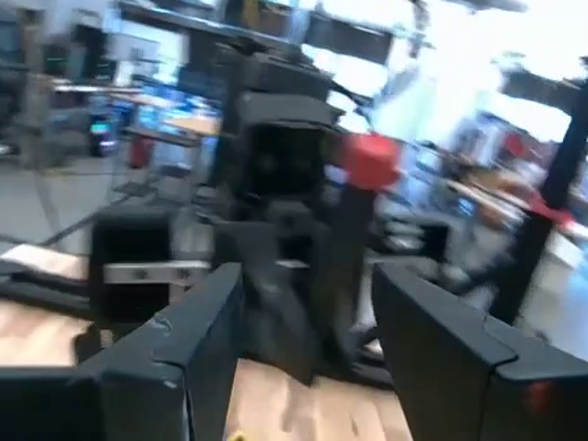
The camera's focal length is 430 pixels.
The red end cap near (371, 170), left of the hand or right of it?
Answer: right
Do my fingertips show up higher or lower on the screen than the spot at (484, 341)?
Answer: higher
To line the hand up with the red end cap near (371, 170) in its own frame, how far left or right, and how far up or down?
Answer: right: 1.4 centimetres; up: 2.9 centimetres
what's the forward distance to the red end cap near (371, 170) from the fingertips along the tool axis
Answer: 0.5 centimetres
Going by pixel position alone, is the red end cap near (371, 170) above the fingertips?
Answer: yes
